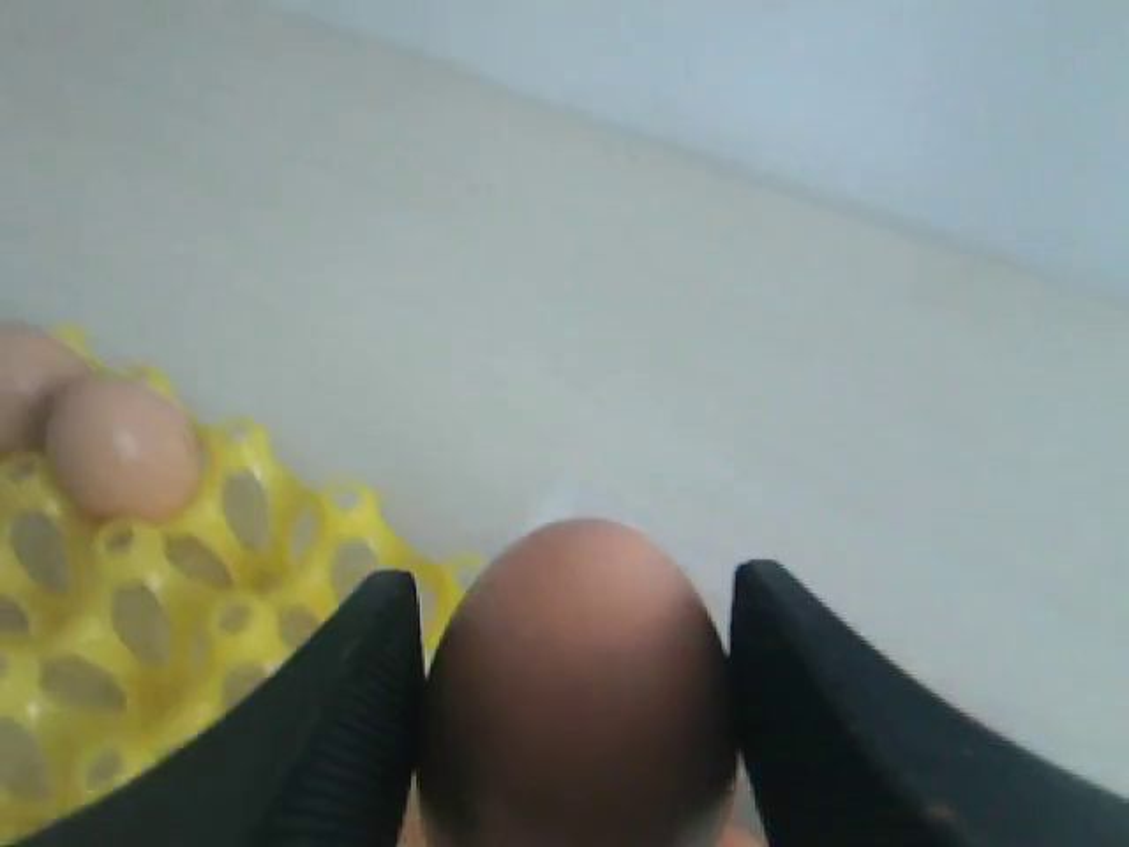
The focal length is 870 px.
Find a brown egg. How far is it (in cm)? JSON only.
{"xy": [577, 722], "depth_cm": 10.0}
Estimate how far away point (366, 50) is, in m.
0.51
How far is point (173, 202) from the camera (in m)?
0.44
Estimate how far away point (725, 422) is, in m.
0.36
